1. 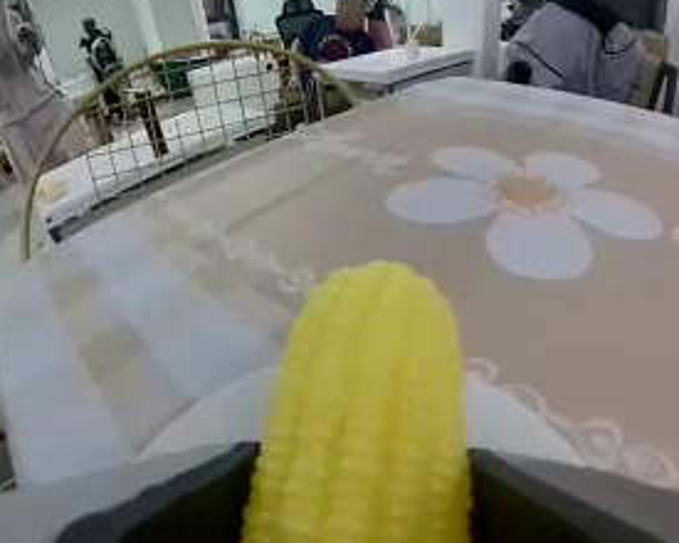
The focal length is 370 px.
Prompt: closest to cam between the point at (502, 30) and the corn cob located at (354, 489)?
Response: corn cob located at (354, 489)

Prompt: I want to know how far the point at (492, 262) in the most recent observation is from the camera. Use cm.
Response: 18.2

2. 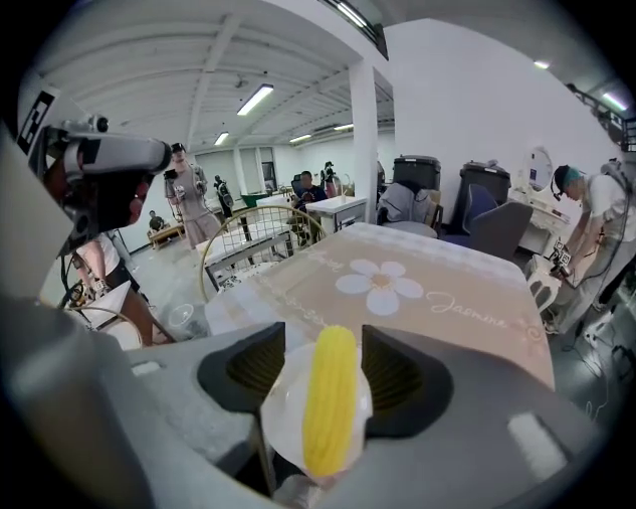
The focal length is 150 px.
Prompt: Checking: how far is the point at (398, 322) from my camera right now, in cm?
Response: 21.7

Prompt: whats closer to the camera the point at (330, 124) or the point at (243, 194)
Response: point at (330, 124)

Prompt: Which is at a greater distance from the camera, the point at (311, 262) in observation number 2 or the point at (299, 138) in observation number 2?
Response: point at (299, 138) in observation number 2

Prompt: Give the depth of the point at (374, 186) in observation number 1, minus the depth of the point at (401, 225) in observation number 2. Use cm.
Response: -86.7

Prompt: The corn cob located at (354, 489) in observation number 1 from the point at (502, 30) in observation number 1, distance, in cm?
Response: 346.2

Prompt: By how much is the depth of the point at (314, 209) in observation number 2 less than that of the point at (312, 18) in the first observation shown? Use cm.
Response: 177.8

